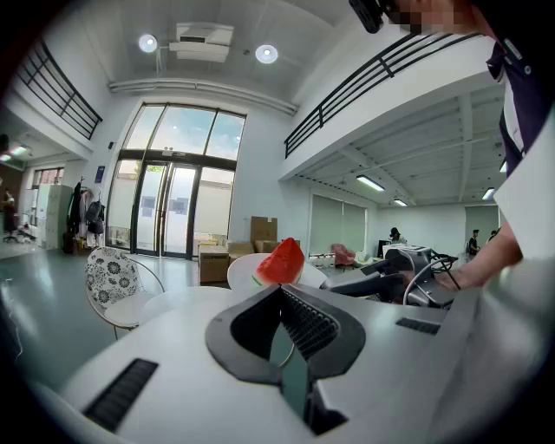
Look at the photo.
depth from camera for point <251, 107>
3.188m
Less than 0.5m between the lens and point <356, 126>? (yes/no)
no
